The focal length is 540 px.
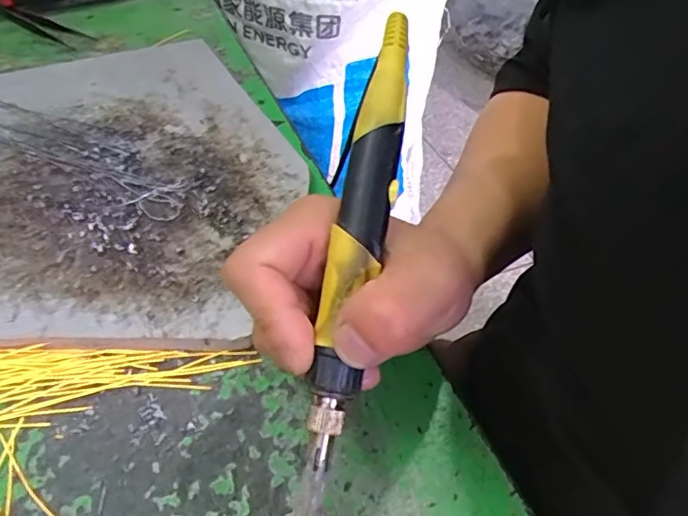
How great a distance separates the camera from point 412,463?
217mm

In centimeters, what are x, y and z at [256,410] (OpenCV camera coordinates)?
(-3.7, 6.4, 23.0)

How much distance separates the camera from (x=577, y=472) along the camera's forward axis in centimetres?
24.4

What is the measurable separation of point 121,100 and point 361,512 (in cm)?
30.2

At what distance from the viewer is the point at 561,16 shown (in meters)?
0.207

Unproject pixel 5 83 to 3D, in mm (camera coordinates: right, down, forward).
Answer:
(-237, -122, 373)

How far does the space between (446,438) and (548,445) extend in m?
0.059

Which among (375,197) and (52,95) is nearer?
(375,197)

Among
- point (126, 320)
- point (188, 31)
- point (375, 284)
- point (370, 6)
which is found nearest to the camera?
point (375, 284)

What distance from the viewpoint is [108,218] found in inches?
11.13

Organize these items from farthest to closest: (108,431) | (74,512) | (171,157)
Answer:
(171,157), (108,431), (74,512)

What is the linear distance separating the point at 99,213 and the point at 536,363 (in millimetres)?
236

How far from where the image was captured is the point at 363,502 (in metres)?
0.206

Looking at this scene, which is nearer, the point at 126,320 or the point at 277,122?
the point at 126,320

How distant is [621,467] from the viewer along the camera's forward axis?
23.5 centimetres

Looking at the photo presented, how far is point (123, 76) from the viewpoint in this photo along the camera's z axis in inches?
15.23

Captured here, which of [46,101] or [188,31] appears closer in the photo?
[46,101]

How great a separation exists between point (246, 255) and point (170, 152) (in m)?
0.177

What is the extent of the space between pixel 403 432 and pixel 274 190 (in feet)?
0.499

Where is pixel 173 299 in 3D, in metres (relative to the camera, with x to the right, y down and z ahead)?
(-0.080, 0.019, 0.252)

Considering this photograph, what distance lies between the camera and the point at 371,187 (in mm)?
188

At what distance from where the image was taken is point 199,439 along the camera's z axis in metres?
0.219

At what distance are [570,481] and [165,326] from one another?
0.636ft
